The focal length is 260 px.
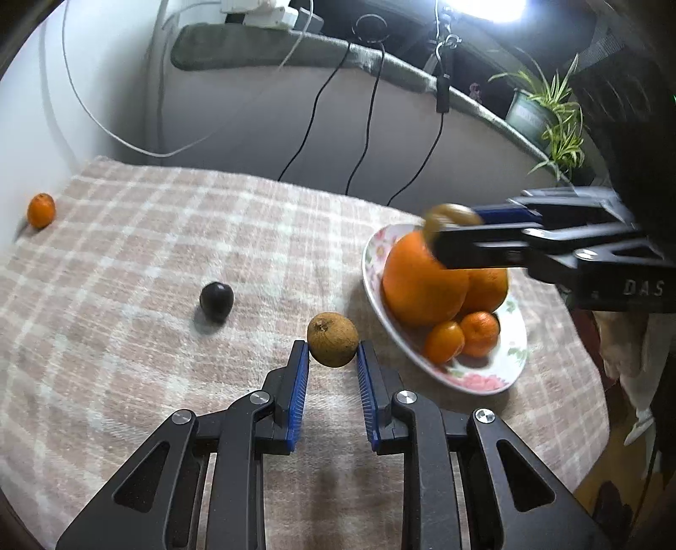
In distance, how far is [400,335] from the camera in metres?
0.161

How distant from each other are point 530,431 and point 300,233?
0.295 metres

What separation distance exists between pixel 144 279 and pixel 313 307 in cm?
13.1

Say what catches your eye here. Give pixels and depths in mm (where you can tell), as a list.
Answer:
- potted plant (545,114)
- checked cloth (168,253): 177 mm
- dark plum (216,298): 151 mm
- lone tangerine (41,210)
- round brown fruit (333,345): 114 mm

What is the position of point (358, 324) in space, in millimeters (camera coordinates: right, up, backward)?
(19, -32, -192)

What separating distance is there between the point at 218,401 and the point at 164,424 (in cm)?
7.1

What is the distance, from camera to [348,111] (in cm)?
34.2

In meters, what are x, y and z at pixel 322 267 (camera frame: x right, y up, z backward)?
(-0.009, 0.012, -0.219)

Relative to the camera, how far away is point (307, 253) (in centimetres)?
22.6

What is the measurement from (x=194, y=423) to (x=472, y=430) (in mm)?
85

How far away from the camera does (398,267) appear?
170 millimetres

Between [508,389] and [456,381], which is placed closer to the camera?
[456,381]

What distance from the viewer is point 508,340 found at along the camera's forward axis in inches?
7.82

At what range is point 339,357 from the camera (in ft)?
0.378

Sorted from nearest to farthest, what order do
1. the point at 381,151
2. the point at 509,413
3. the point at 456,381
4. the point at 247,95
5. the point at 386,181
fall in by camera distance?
the point at 456,381 → the point at 509,413 → the point at 247,95 → the point at 381,151 → the point at 386,181

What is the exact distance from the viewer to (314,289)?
20.1 cm

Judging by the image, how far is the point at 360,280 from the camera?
22.3 cm

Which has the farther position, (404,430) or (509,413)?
(509,413)
